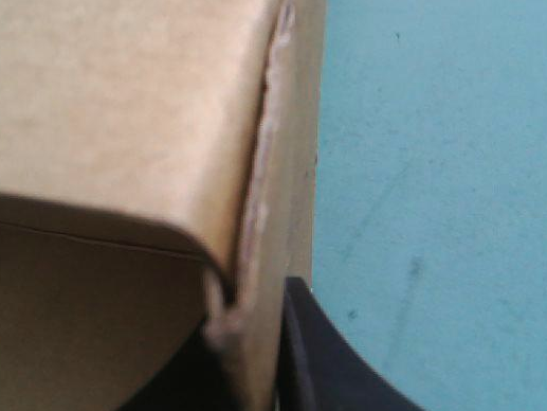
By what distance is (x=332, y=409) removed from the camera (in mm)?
71

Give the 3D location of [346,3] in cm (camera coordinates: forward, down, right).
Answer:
(32.5, -12.7, 4.6)

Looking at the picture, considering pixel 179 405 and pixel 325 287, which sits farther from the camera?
pixel 325 287

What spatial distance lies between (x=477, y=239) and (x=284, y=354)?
7.37 inches

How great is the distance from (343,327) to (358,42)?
169mm

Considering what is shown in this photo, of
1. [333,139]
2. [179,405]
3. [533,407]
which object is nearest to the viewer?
[179,405]

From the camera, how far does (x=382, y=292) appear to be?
0.246 m

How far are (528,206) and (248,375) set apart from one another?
0.223 m

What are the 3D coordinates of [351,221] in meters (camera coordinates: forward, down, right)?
(0.262, 0.008, 0.039)

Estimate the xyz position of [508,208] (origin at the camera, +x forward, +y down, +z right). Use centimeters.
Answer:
(26.2, 0.1, 11.4)

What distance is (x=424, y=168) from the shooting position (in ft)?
0.896

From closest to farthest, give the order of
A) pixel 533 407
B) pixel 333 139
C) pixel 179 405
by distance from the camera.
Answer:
1. pixel 179 405
2. pixel 533 407
3. pixel 333 139

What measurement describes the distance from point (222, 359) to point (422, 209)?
0.658ft

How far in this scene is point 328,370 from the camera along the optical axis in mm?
82

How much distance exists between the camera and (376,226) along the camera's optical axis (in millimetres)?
260

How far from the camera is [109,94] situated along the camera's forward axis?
0.265 ft

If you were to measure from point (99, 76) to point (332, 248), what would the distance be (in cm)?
18.8

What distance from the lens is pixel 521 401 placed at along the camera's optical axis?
0.225 meters

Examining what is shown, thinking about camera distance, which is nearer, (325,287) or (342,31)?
(325,287)

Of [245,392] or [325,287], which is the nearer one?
[245,392]

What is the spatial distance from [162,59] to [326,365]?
0.055 m

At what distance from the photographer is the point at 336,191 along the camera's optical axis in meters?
0.269

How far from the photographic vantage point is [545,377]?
0.229m
